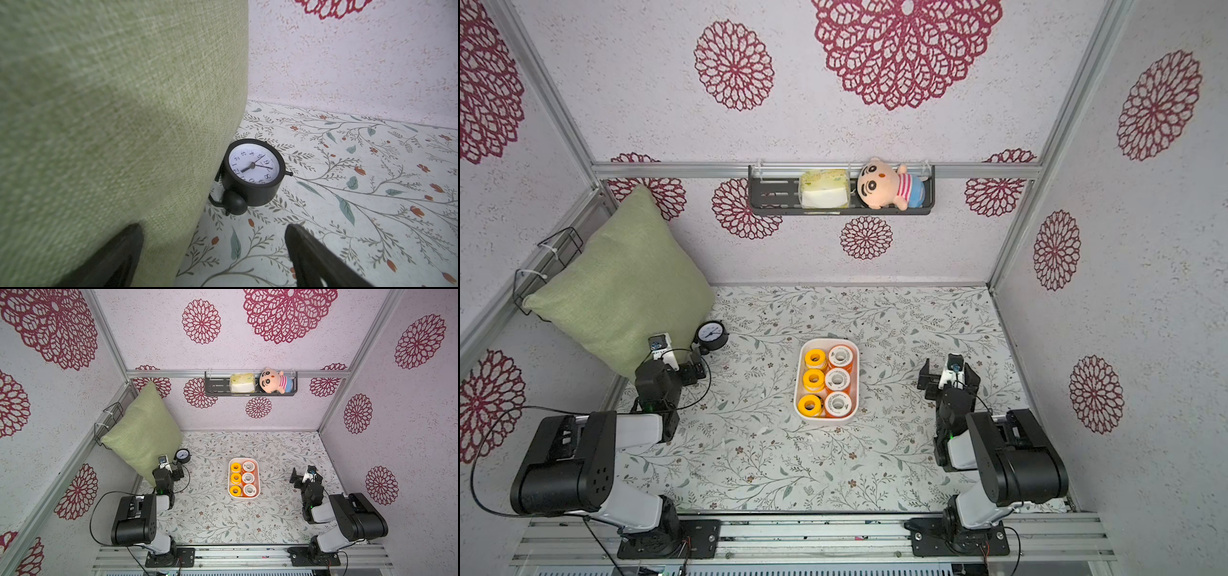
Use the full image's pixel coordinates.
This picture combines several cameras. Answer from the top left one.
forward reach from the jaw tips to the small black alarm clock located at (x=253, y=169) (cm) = 12.3
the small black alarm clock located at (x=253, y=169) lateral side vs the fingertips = right
